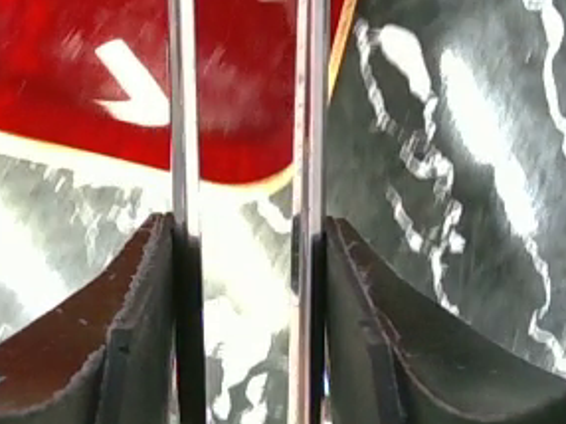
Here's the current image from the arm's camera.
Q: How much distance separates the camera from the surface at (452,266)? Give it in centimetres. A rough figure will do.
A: 28
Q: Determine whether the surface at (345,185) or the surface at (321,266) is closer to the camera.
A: surface at (321,266)
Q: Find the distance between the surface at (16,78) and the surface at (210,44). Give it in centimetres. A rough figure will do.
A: 7
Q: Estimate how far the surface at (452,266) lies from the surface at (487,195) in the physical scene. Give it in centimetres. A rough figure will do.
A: 3
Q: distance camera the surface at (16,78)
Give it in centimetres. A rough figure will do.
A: 26
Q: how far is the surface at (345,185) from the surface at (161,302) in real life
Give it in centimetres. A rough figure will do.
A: 17
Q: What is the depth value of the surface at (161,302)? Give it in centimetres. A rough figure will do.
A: 11
